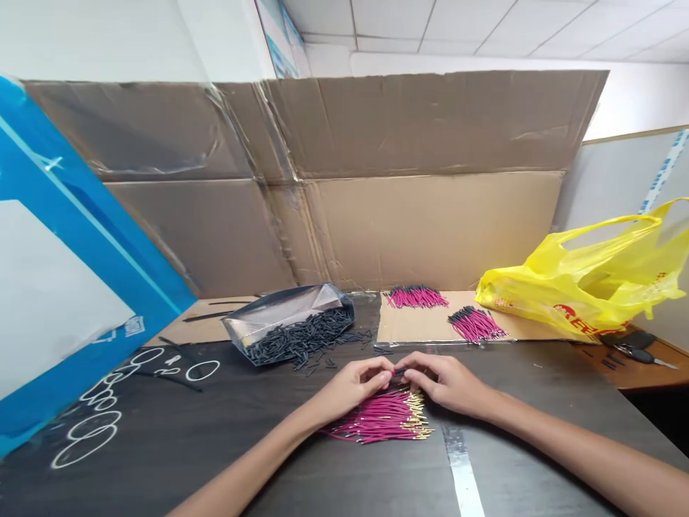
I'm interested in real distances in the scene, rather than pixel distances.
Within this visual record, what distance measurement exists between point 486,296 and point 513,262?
14.6cm

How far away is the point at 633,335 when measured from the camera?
308mm

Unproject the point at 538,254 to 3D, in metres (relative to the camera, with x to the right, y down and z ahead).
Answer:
(0.371, -0.010, 0.357)

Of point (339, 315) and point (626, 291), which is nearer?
point (626, 291)

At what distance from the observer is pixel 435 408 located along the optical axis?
0.305 metres

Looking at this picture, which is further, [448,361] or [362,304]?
[362,304]

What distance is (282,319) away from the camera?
54.4 cm

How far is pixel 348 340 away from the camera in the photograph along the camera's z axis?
1.593 feet

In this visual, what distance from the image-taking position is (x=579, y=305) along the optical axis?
0.891 feet

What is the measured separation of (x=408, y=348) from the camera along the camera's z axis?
426 millimetres

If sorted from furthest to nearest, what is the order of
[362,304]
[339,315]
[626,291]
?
[362,304] → [339,315] → [626,291]

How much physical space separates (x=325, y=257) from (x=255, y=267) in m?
0.182

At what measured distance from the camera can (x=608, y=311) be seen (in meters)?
0.225

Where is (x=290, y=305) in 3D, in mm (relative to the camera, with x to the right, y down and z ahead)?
(-110, 137, 553)

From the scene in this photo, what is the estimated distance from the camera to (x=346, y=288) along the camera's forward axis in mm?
676

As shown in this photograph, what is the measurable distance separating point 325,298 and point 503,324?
41.1cm

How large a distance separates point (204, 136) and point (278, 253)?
327mm

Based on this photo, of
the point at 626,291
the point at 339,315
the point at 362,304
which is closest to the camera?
the point at 626,291

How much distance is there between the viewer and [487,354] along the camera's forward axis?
36.3 cm

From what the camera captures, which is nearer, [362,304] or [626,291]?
[626,291]

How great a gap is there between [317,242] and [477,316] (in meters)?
0.451

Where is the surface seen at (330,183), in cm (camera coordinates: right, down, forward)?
(-2.8, -22.6, 54.5)

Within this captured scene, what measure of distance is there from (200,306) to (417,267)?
58.8 centimetres
